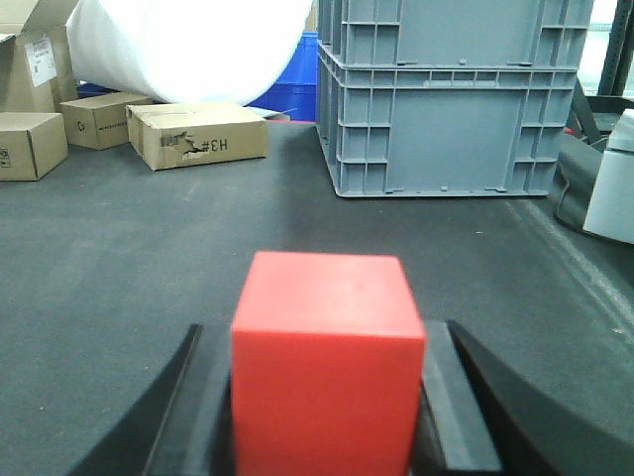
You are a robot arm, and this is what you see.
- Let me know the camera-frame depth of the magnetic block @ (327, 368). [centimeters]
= 8.4
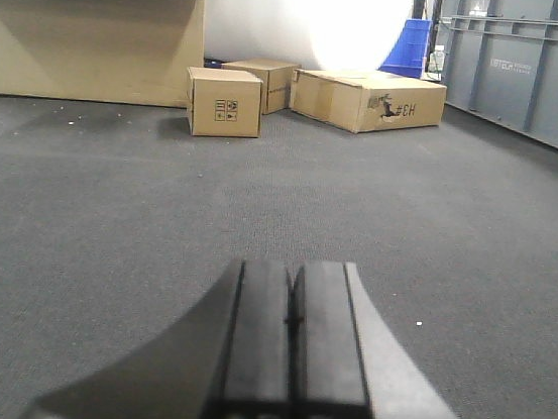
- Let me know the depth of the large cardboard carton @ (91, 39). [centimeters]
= 93.1
